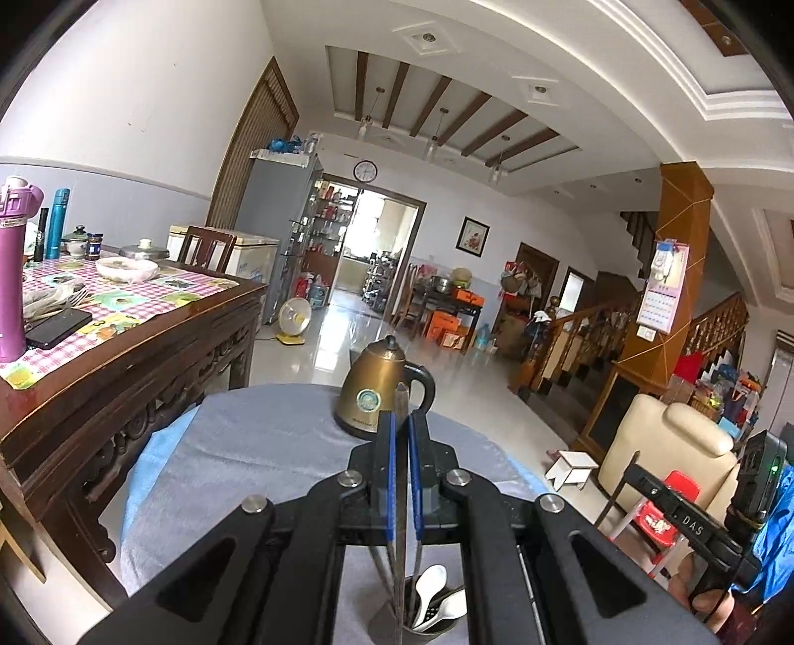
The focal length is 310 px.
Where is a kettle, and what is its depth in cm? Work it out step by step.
Position in the image: (381, 366)
Opposite edges: (334, 408), (420, 366)
Size in pixels = sqrt((420 - 334)**2 + (408 - 366)**2) = 96 px
True size ~ 22.2 cm
Depth = focal length * true size / size in pixels = 310 * 22.2 / 96 = 71.7 cm
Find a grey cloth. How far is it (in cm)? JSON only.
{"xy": [268, 439], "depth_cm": 54.9}
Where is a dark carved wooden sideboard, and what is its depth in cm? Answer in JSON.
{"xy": [142, 390], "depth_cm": 35.1}
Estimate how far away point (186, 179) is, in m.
1.494
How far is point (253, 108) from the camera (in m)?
1.914
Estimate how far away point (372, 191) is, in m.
4.321
